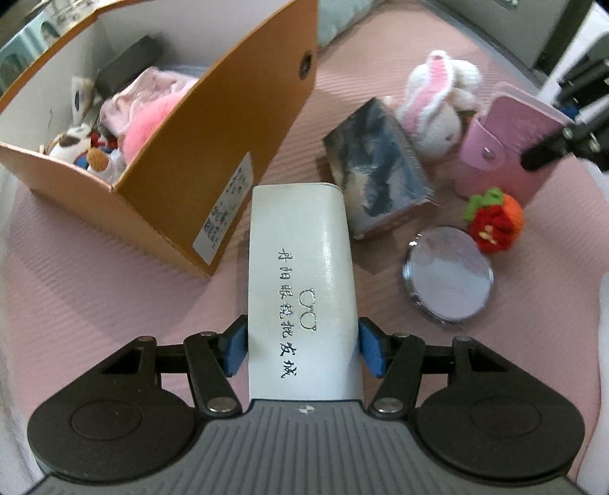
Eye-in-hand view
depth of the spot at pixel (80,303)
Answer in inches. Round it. Somewhere near 6 in.
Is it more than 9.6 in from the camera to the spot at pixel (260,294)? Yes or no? no
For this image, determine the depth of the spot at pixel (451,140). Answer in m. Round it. Roughly 0.17 m from the viewpoint.
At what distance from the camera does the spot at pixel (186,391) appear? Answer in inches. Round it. Somewhere near 6 in.
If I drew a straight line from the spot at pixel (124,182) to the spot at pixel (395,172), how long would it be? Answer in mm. That's roughly 136 mm.
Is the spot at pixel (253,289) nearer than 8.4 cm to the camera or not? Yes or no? no
